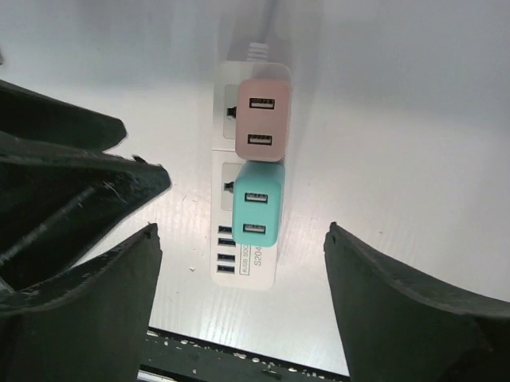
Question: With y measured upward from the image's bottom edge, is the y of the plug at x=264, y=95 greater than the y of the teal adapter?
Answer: yes

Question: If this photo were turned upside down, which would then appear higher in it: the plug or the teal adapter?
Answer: the teal adapter

